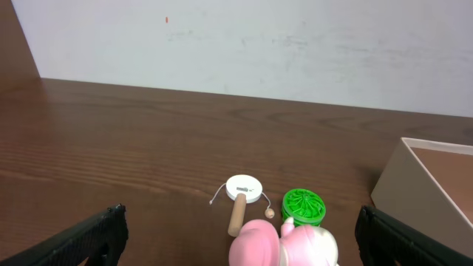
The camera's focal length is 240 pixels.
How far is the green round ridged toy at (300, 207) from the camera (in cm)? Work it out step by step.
Real size ≈ 5.2 cm
Edges: (282, 207), (324, 207)
Apparent size = 324 - 282 = 42 px
Distance = focal length · real size / apparent size = 240 · 5.2 / 42 = 29.7 cm
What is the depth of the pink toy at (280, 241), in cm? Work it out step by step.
Real size ≈ 9.9 cm
Edges: (233, 241), (335, 241)
Apparent size = 335 - 233 = 102 px
Distance = focal length · real size / apparent size = 240 · 9.9 / 102 = 23.3 cm
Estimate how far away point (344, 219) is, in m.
0.306
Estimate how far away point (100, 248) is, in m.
0.083
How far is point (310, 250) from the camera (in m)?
0.222
